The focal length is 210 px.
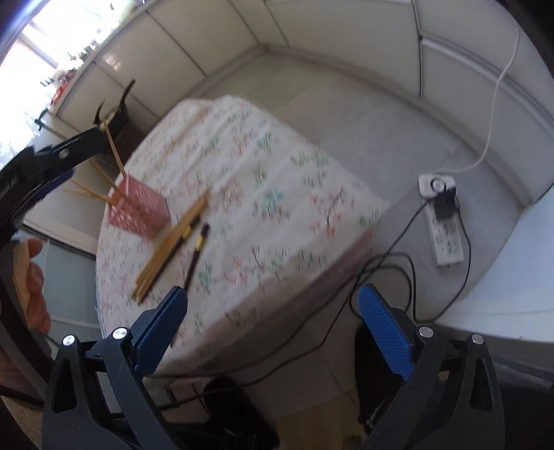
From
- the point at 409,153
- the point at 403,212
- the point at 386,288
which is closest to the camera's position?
the point at 386,288

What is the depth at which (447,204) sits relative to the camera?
1.014ft

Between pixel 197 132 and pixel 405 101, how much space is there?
2.188ft

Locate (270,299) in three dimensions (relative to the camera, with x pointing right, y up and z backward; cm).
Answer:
(-0.3, -8.0, -23.2)

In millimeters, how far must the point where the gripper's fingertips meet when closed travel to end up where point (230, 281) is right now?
142

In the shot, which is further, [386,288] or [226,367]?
[226,367]

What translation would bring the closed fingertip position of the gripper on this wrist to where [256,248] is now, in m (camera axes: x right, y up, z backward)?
(-0.022, 0.013, -0.129)

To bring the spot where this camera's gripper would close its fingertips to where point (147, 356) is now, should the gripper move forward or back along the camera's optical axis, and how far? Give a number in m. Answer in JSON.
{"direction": "back", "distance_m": 0.066}

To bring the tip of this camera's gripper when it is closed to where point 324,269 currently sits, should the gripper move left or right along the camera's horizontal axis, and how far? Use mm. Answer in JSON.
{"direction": "right", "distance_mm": 54}

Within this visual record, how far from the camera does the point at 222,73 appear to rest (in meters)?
1.091

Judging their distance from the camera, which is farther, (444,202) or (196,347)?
(444,202)

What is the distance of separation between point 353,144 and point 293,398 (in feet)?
2.291

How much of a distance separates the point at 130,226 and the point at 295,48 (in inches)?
42.55

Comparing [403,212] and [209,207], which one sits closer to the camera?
[209,207]

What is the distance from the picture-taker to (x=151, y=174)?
0.462m

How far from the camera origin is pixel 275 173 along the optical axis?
0.287m

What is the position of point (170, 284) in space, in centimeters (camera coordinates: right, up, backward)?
(-16.5, -8.9, -30.5)

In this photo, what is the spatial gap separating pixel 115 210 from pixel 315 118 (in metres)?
0.653

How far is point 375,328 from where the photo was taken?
0.279 feet

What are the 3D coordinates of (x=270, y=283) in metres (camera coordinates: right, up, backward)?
(-0.004, -0.061, -0.234)

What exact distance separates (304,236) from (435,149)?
0.520 metres

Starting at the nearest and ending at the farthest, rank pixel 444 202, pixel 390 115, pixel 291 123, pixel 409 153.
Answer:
pixel 444 202 < pixel 409 153 < pixel 390 115 < pixel 291 123

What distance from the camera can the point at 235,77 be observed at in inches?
41.73

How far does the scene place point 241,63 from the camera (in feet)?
3.558

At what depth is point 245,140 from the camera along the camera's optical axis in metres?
0.343

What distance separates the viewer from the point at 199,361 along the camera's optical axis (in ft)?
0.834

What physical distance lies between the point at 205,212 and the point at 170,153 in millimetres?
252
